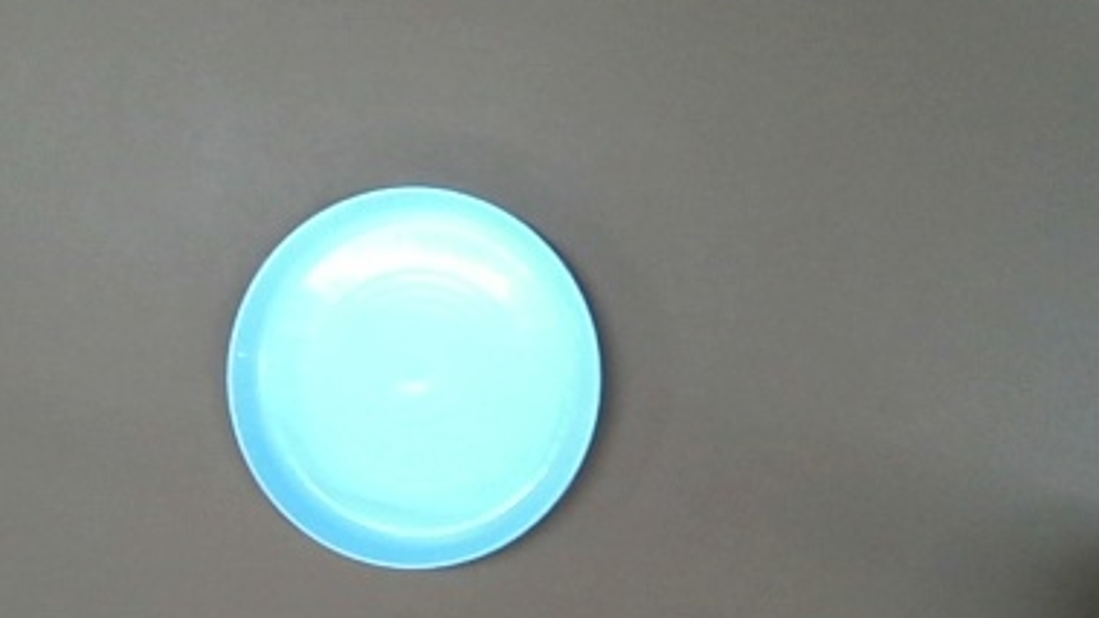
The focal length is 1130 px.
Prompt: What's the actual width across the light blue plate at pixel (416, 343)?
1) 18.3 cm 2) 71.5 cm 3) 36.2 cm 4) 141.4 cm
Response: 1

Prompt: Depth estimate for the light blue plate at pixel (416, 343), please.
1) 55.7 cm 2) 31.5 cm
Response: 1

